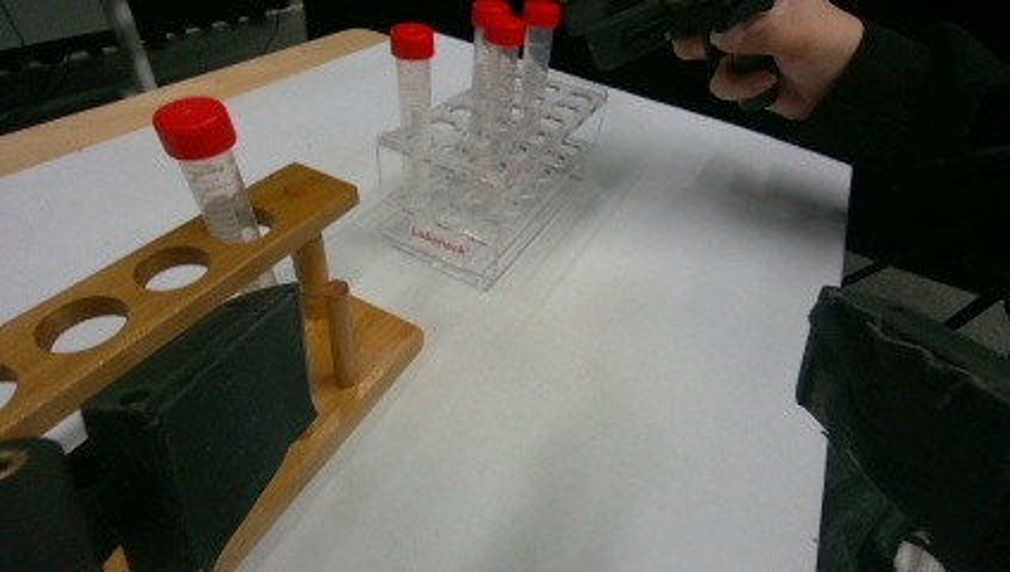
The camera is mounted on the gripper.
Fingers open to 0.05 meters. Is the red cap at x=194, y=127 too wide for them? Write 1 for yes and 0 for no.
0
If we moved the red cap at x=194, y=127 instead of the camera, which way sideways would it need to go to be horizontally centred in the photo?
right
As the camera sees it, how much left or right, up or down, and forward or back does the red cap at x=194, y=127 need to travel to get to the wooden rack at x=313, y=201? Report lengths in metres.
right by 0.014 meters, down by 0.013 meters, forward by 0.057 meters
